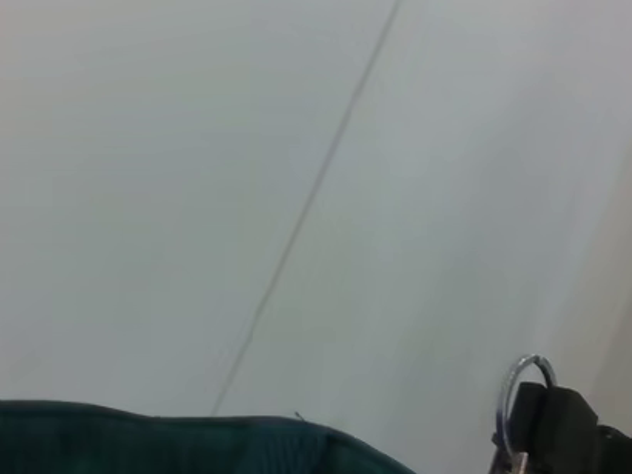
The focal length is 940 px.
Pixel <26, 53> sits 452 mm from the camera.
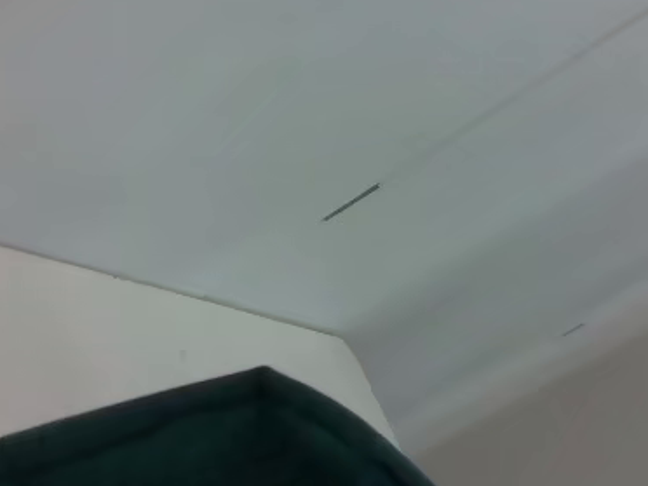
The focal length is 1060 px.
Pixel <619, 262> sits 1064 mm from the camera.
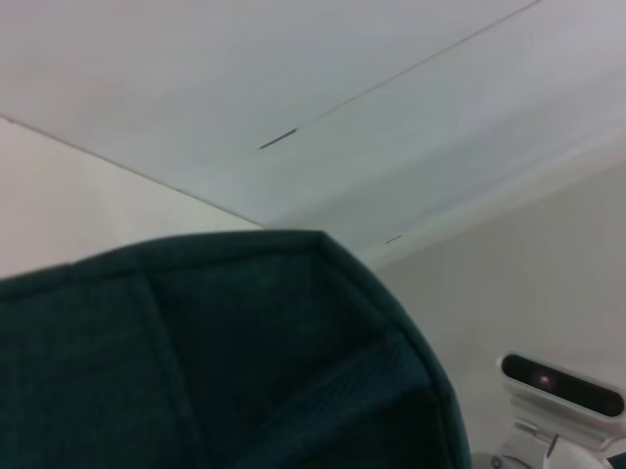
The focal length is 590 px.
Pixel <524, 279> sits 1344 mm from the camera.
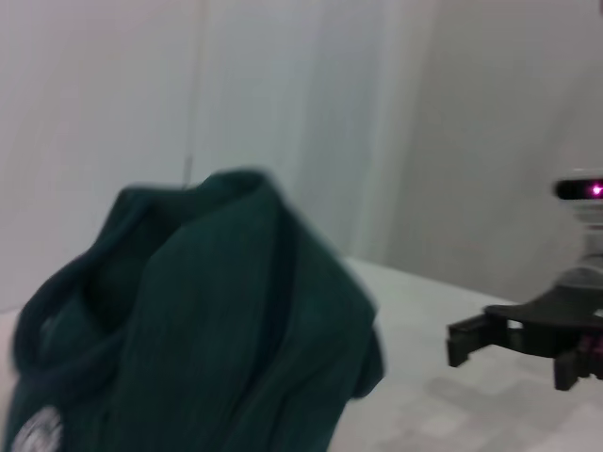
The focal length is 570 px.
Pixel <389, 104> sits 1276 mm from the camera.
